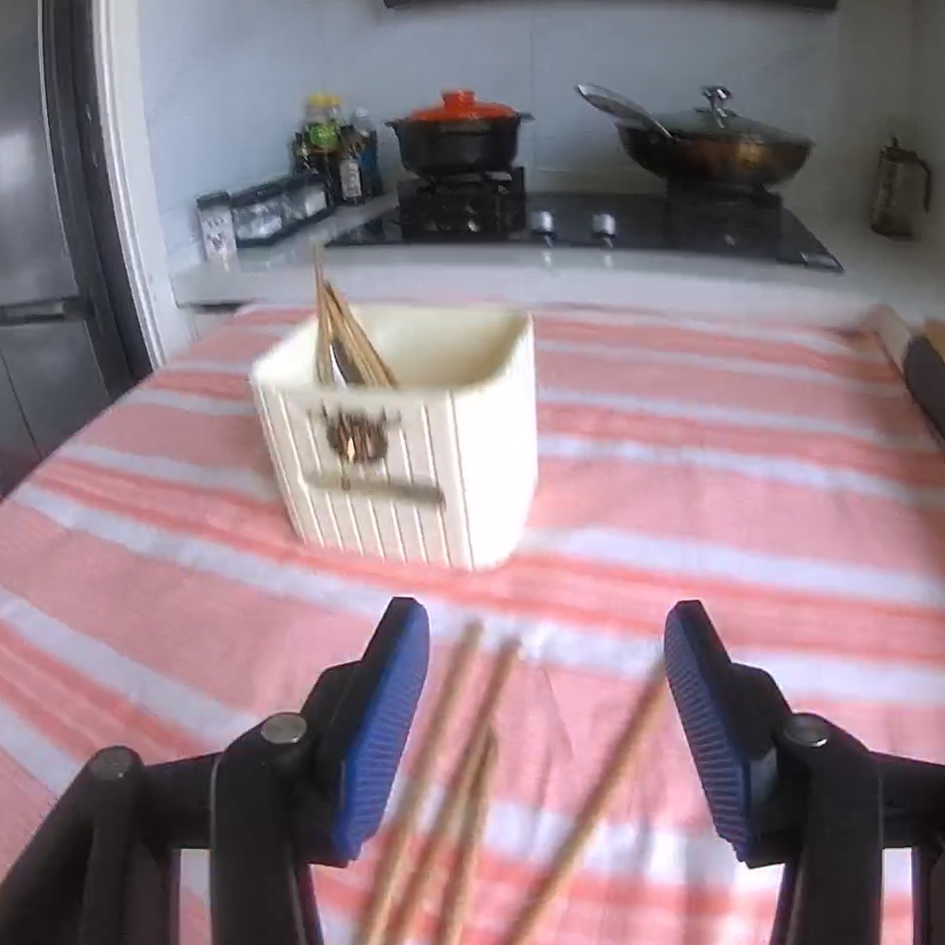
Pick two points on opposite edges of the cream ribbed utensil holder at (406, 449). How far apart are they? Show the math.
True span ~ 17.9 cm
Edge pixels: (362, 554), (425, 306)
Apparent span = sqrt((425 - 362)**2 + (554 - 306)**2) = 256 px
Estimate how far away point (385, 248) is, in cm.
83.3
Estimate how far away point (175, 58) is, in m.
0.69
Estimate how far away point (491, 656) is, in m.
0.32
